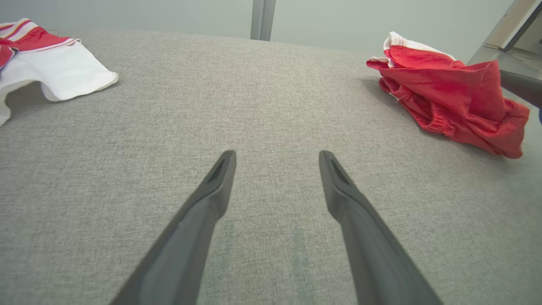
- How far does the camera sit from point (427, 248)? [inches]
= 6.1
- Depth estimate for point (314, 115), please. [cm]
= 22.4
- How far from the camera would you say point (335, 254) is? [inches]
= 5.5
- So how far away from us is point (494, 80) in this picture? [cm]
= 19.4
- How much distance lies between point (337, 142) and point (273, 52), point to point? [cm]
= 21.2
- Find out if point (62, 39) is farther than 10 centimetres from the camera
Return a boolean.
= True
